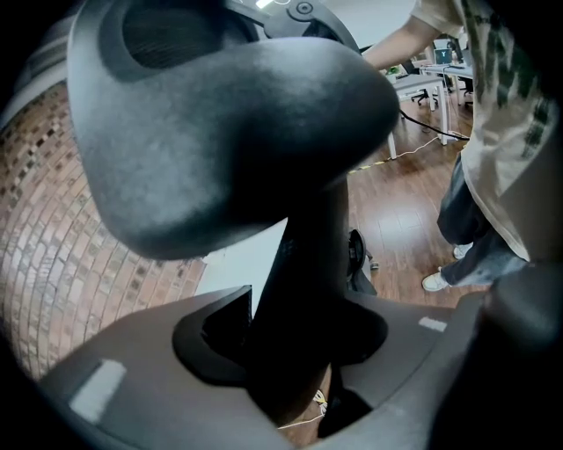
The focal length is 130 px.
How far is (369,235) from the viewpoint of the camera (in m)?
0.978

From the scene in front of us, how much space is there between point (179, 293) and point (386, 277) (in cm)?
125.2

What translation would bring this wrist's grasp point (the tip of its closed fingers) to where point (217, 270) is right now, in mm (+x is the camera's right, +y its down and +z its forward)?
(-320, 182, 480)

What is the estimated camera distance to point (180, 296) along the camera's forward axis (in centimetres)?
51.6

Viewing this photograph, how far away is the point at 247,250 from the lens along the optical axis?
55.7 centimetres

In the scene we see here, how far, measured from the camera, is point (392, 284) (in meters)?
0.684

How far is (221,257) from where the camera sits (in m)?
0.606

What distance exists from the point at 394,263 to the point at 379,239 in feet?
0.729

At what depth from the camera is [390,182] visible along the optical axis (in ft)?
3.540

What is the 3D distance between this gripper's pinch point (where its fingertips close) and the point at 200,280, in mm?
730

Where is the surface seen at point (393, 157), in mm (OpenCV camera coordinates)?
(1280, -740, 1160)

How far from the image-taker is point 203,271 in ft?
2.118

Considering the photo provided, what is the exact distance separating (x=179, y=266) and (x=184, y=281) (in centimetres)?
8.2

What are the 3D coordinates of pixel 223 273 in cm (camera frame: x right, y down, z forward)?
(-26.7, 23.6, 55.3)

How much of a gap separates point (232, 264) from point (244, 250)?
8.6 centimetres

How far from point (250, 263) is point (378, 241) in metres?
0.974

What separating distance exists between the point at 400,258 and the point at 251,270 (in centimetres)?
98.8

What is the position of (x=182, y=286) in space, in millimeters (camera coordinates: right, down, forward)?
(-502, 329, 540)

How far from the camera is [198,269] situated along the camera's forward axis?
633 mm

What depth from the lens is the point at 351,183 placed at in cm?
139.6
